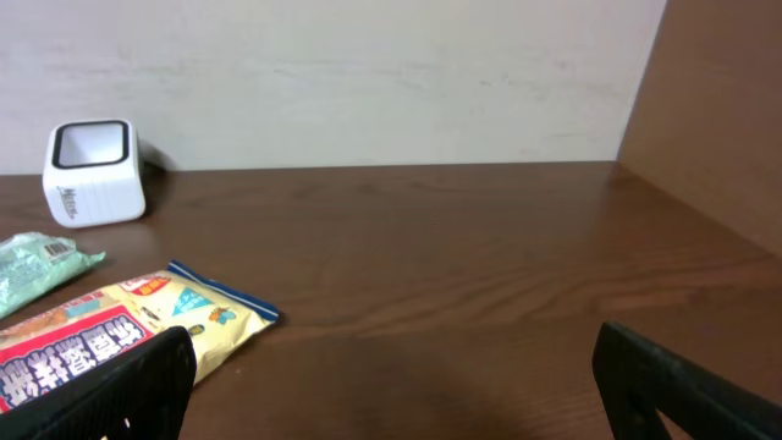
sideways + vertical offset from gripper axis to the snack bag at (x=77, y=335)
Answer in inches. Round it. Left by 8 in; down by 4 in.
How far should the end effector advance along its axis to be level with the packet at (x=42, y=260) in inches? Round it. 9 in.
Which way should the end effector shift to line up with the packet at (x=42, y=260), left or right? Left.
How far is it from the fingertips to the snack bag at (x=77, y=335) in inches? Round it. 10 in.
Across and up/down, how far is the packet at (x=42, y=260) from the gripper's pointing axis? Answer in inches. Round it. Left by 12 in; down by 4 in.
